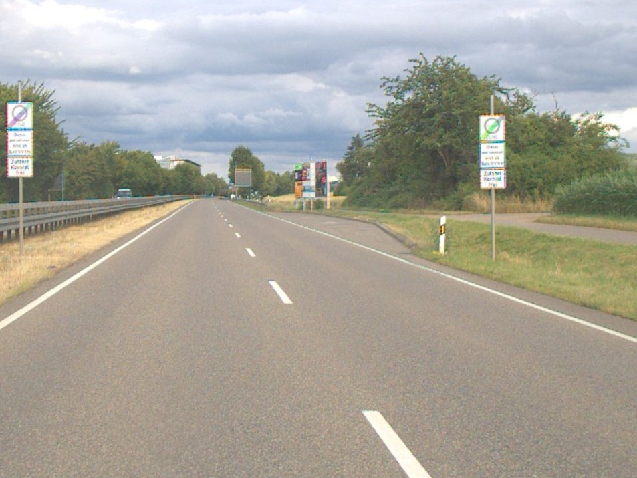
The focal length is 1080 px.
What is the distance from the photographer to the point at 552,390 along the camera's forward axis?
8.86 metres

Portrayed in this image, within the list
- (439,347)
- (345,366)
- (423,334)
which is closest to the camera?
(345,366)

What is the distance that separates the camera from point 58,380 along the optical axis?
8.91 m

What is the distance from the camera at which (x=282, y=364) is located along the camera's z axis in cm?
992

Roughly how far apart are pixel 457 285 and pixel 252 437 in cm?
1237

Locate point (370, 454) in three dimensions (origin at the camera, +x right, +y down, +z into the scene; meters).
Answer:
(0.31, 1.23, 6.55)

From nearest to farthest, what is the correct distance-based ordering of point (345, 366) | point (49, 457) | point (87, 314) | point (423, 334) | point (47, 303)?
point (49, 457) < point (345, 366) < point (423, 334) < point (87, 314) < point (47, 303)

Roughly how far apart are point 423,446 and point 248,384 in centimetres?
238

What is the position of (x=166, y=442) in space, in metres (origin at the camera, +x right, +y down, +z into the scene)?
(-0.95, 1.20, 6.73)

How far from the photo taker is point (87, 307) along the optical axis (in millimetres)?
14546

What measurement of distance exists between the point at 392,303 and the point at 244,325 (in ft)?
12.0

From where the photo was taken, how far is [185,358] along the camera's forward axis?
33.2ft

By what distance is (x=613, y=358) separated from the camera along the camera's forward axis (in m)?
10.6

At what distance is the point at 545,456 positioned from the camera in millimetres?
6609

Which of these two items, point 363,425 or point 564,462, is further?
point 363,425

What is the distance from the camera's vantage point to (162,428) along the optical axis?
705 cm

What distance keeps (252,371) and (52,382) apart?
1764 mm

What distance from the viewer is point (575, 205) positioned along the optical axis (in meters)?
44.8

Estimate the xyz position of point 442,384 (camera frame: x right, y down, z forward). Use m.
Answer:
(1.01, 1.13, 9.00)

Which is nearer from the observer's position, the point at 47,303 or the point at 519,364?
the point at 519,364

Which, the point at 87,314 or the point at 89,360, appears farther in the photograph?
the point at 87,314

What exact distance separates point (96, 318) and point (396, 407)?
623 centimetres

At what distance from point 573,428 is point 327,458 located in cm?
195
